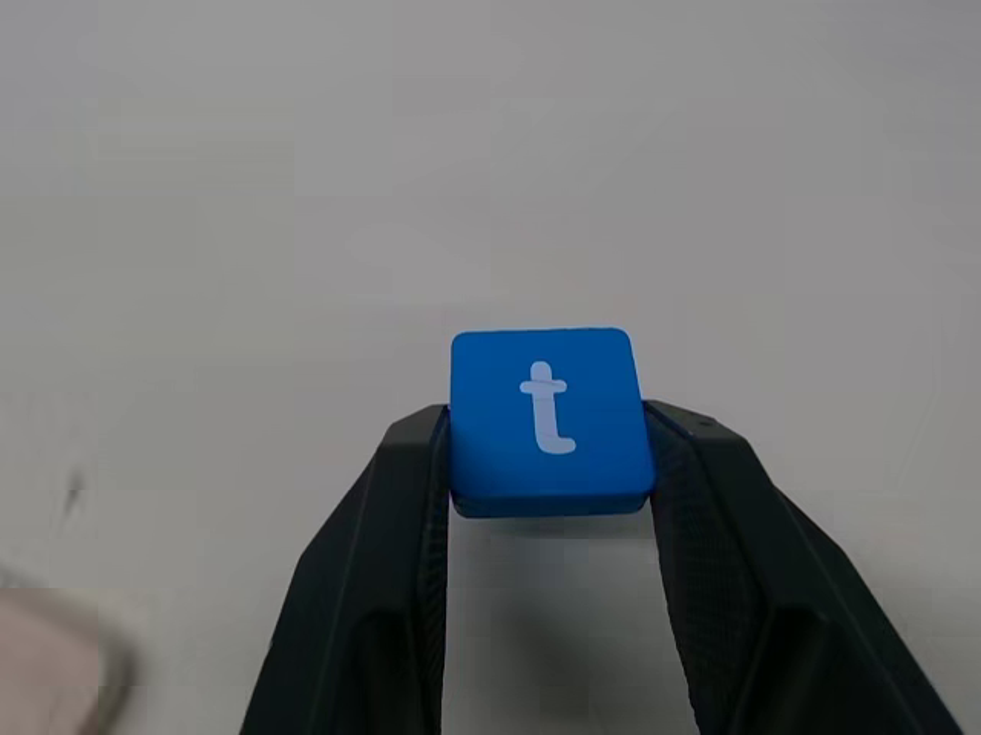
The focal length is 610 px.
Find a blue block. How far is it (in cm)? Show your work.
Location: (546, 409)
Edge pixels: (450, 425), (644, 420)
Apparent size = √((644 − 450)² + (425 − 420)²) = 194 px
Actual size ≈ 3.0 cm
Depth = focal length × actual size ÷ apparent size = 610 × 3.0 ÷ 194 = 9.4 cm
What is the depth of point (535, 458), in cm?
9.0
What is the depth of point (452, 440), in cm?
9.3
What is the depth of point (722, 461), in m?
0.073
